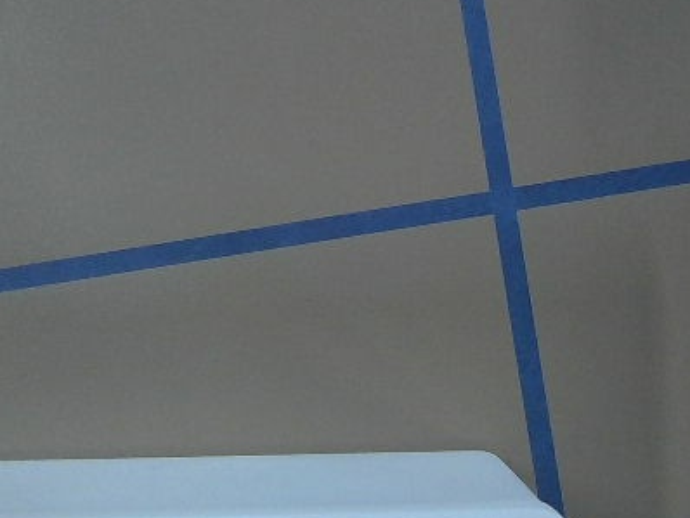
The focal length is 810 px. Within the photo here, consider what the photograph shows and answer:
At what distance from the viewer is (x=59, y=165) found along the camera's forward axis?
346 mm

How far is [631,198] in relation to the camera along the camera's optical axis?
331mm

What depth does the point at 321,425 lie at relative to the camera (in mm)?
341

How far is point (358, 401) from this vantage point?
0.340m

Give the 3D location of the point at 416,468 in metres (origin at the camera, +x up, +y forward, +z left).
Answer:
(-0.083, 0.319, -0.028)

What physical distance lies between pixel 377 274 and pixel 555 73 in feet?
0.368

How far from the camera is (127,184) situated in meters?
0.344

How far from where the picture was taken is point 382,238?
0.338m

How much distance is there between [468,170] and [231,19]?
4.66 inches

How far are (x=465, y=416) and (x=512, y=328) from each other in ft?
0.137

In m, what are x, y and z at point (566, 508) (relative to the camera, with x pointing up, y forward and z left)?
(-0.104, 0.336, -0.092)

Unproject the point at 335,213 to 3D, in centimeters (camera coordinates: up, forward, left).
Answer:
(1.9, 33.9, 0.4)

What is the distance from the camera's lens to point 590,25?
12.97 inches

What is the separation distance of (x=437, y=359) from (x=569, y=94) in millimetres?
124

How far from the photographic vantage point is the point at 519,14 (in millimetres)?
331

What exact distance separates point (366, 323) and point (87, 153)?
138mm

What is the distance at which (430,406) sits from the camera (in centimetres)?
33.8

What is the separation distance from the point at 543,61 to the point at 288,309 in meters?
0.149
